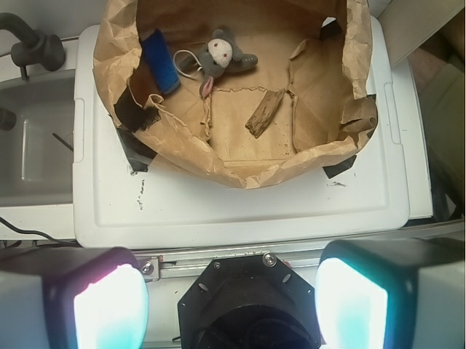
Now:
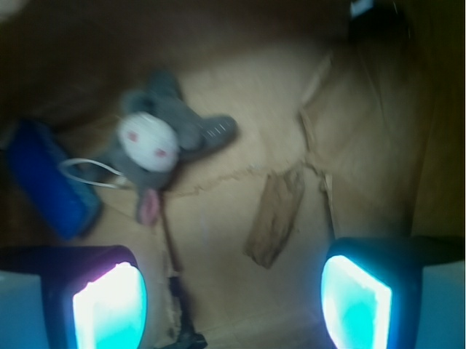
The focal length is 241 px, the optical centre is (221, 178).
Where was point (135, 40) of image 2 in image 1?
[222, 11]
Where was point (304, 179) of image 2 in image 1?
[284, 98]
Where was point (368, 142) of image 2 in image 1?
[319, 88]
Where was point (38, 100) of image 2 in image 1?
[167, 23]
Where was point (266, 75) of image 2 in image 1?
[277, 46]
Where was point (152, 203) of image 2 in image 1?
[209, 84]
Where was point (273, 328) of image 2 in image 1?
[251, 169]
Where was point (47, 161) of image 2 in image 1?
[163, 52]
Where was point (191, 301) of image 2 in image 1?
[212, 144]
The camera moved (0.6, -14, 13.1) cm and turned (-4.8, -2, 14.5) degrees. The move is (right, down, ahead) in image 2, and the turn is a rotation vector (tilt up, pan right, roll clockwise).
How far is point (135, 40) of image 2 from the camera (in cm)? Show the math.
In image 1: (222, 11)
Lens distortion: too large to triangulate
Estimated depth ≈ 12.9 cm
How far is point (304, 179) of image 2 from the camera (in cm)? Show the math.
In image 1: (284, 98)
Lens distortion: small
Corrected for the turn = (284, 98) rotated by (4.8, 2, -14.5) degrees = (270, 59)
Shift in y = 59 − 179 = -120 px
Pixels from centre = 59 − 178 = -119 px
Depth = (focal length × move down − pixels from centre × move ahead) / shift = (241 × (-14) − (-119) × 13.1) / (-120) = (-3374 − (-1558.9)) / (-120) = -1815.1 / (-120) = 15.1 cm
